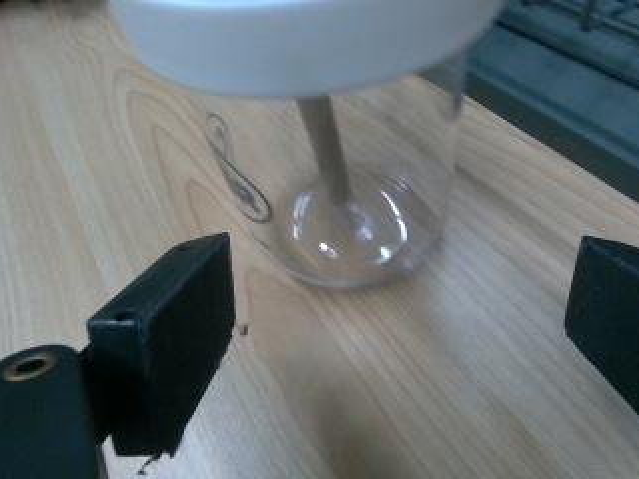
distance camera to the spot at pixel [4, 344]: 6.3 inches
distance camera to the spot at pixel [424, 190]: 4.5 inches
distance camera to the spot at pixel [426, 412]: 4.8 inches
distance camera to the spot at pixel [50, 214]: 7.8 inches
